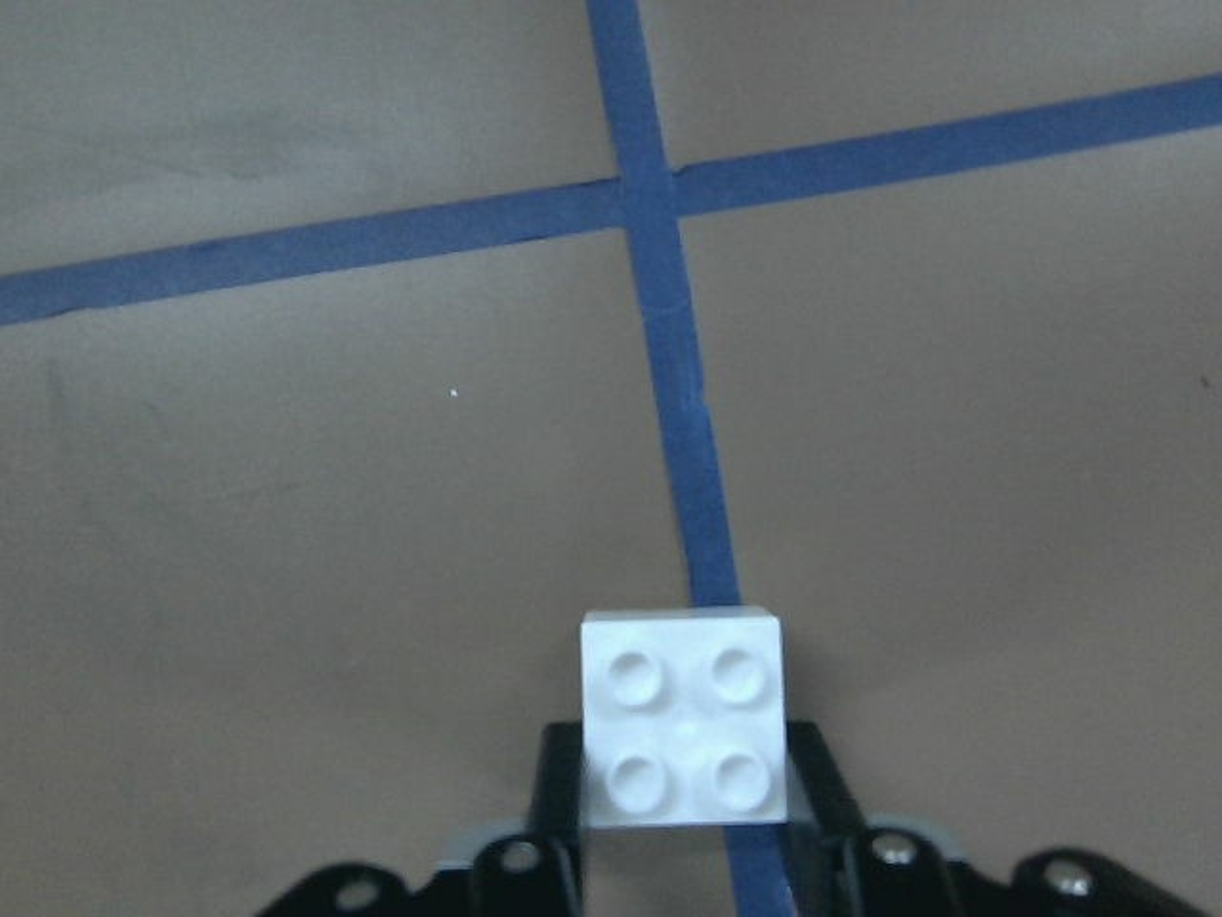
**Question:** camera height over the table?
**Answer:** The camera is 16.5 centimeters above the table.

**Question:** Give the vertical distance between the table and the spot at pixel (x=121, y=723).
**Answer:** Measured up from the table, the spot at pixel (x=121, y=723) is at 0.0 centimeters.

